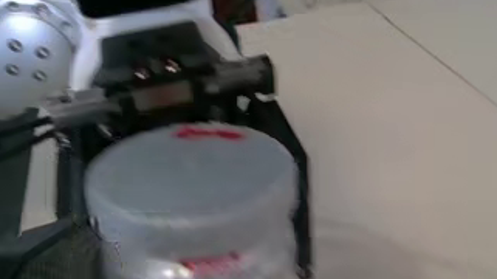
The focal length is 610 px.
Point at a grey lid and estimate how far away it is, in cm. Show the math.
Location: (195, 186)
Edge pixels: (85, 189), (296, 189)
Size in the image = 296 - 85 = 211 px
Physical size ≈ 5.0 cm
Distance from the camera = focal length · physical size / size in the image = 610 · 5.0 / 211 = 14.5 cm
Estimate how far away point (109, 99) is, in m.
0.188
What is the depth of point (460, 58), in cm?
61.7
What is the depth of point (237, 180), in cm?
14.5
